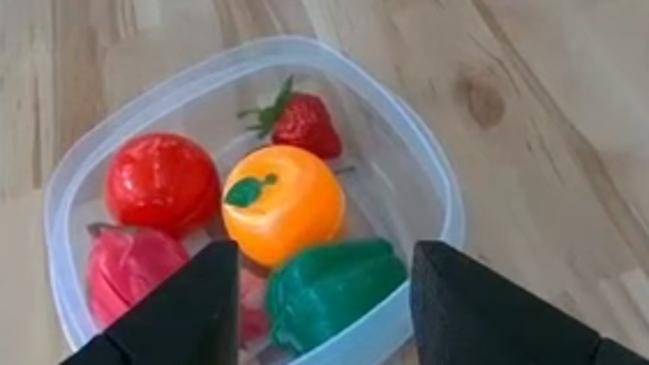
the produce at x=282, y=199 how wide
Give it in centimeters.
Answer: 4.8 cm.
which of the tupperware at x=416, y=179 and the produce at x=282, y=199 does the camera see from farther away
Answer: The tupperware.
